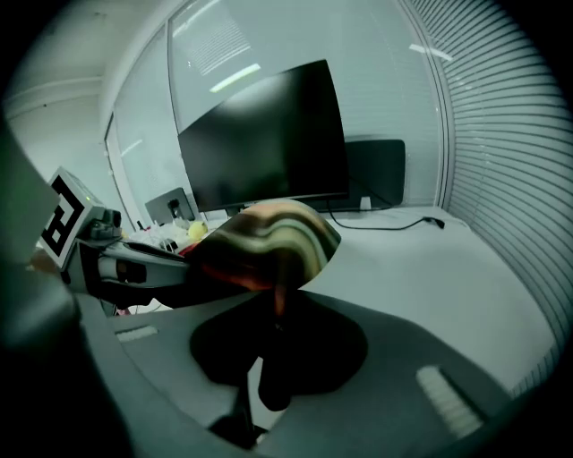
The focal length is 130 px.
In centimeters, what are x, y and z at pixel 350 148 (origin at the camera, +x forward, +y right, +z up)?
(37.4, 20.5, 24.8)

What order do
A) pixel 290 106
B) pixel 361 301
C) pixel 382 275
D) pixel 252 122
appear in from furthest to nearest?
pixel 252 122
pixel 290 106
pixel 382 275
pixel 361 301

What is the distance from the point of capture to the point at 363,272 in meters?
0.234

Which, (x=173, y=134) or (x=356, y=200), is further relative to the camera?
(x=173, y=134)

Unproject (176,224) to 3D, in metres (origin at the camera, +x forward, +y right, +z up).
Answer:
(0.606, -0.581, 0.013)

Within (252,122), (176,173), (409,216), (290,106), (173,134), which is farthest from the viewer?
(176,173)

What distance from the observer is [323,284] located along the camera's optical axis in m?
0.234

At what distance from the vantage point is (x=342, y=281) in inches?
9.06

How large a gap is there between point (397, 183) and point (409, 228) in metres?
0.161

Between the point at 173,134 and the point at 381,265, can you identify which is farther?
the point at 173,134

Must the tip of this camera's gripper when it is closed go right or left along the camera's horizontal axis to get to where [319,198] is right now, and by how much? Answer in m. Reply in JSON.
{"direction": "right", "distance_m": 0.093}

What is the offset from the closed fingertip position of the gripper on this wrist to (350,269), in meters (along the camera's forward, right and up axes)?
(0.142, 0.135, -0.033)

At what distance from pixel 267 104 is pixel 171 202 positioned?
2.025ft

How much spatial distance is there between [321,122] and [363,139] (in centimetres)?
21.7

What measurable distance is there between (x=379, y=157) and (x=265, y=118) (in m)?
0.358

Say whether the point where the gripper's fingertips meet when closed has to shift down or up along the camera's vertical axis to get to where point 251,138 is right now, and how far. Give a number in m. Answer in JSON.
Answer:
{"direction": "up", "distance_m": 0.298}

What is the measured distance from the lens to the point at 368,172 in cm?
38.4

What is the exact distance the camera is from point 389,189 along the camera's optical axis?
1.258ft

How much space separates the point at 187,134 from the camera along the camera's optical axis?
1.273 feet

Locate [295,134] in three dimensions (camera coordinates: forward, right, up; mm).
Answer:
(292, 21, 224)

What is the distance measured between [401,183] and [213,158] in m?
0.637

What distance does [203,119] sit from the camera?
13.55 inches

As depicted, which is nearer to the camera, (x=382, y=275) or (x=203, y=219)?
(x=382, y=275)

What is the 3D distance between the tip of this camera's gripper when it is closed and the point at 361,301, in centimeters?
16.4

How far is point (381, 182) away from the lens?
1.258ft

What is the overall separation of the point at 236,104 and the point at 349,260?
0.504 meters

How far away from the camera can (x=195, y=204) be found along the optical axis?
72.7cm
